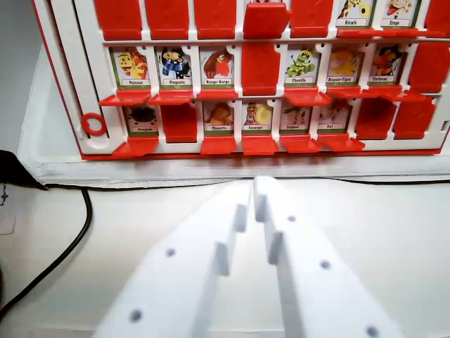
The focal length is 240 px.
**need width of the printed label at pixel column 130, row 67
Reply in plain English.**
Best guess: 2.6 centimeters.

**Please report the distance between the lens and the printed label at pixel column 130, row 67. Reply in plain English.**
It's about 18.6 centimeters away.

